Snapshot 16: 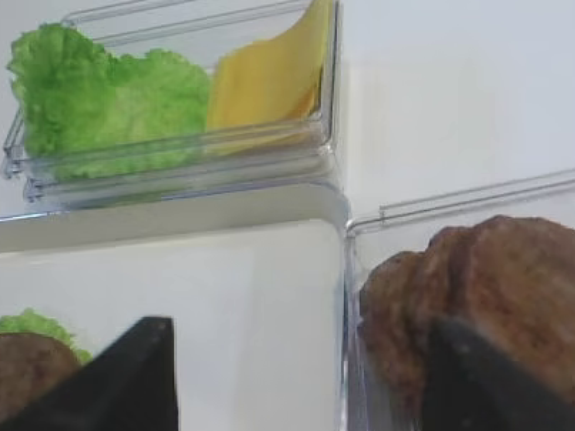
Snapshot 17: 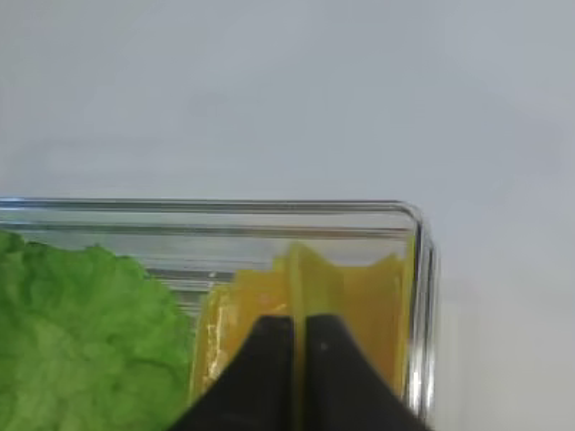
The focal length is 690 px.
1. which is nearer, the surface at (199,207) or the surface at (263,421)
Closer: the surface at (263,421)
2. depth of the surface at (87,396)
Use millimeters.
That's 266 mm.
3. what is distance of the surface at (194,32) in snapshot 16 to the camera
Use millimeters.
It's about 480 mm away.
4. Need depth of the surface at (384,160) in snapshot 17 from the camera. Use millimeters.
Maybe 297 mm.
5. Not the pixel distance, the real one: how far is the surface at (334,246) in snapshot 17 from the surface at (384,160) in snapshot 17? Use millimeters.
Around 72 mm.
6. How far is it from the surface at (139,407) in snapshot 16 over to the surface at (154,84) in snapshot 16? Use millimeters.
Somewhere around 396 mm.
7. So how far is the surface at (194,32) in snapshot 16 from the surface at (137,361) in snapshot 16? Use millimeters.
The distance is about 411 mm.
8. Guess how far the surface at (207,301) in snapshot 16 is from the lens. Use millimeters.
That's 392 mm.
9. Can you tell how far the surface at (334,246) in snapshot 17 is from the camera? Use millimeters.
240 mm.
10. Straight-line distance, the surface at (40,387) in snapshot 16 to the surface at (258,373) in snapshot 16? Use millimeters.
Approximately 107 mm.
